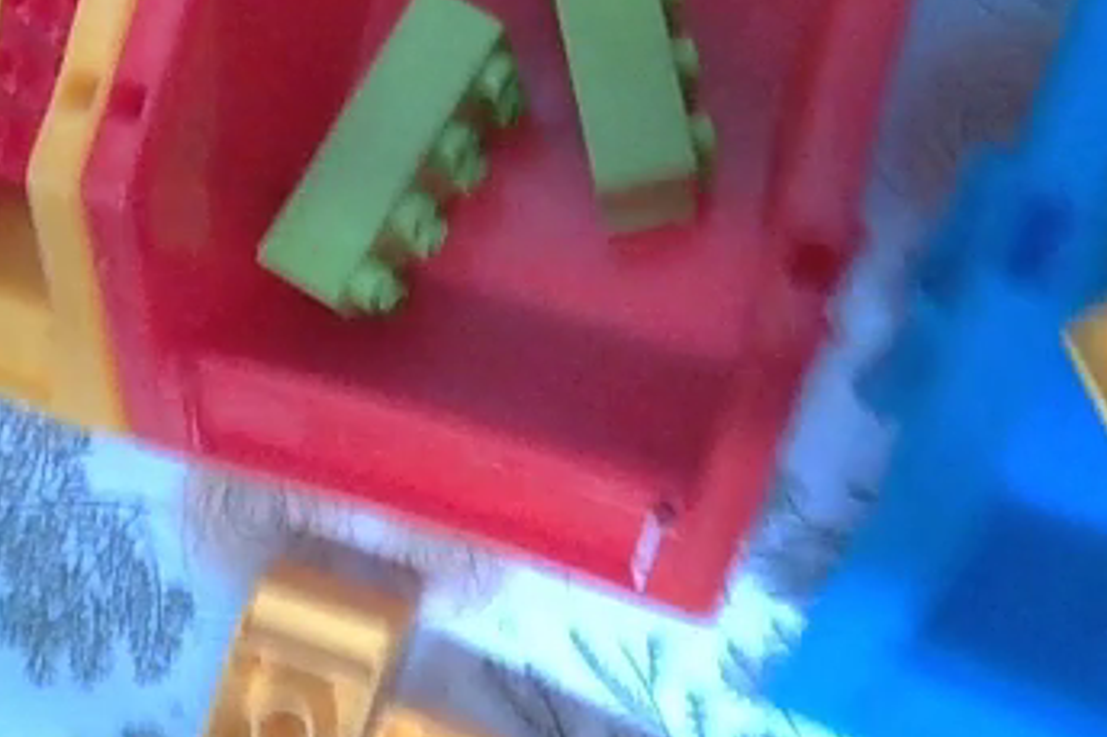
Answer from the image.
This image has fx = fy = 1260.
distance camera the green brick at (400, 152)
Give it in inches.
9.6 inches
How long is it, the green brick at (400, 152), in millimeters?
64 millimeters
